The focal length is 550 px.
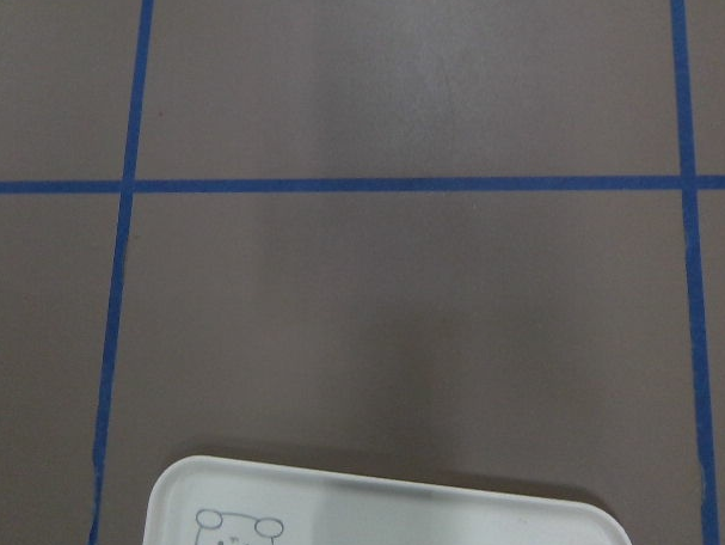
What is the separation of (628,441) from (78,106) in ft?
1.539

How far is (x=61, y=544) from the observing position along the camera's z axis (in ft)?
1.249

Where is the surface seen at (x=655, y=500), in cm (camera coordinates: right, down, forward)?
(18.5, 14.4, 35.0)

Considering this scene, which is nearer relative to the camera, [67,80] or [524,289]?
[524,289]

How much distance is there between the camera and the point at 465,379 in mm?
372

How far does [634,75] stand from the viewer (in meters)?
0.392

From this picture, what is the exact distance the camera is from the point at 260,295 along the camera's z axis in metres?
0.395

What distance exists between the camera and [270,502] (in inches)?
14.47

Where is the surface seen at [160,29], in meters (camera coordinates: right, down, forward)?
(-0.160, -0.193, 0.435)

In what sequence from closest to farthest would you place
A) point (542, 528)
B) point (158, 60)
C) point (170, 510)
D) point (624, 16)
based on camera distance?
point (542, 528) → point (170, 510) → point (624, 16) → point (158, 60)

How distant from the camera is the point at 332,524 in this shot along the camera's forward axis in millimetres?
362

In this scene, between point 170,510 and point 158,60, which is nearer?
point 170,510

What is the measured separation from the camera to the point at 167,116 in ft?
1.388

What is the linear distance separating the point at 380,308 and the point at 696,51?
0.947 feet

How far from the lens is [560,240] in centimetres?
38.0

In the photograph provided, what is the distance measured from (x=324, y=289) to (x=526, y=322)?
14.1cm

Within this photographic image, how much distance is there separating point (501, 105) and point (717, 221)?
165 millimetres

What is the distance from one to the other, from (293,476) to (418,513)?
8.6 centimetres

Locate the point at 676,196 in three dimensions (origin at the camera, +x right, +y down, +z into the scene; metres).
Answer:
(0.214, -0.052, 0.377)

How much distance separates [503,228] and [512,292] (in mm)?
45

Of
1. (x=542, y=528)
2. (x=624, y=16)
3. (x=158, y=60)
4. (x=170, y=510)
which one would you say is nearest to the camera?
(x=542, y=528)

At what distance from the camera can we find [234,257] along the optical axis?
40.1cm

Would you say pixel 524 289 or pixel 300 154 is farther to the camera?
pixel 300 154
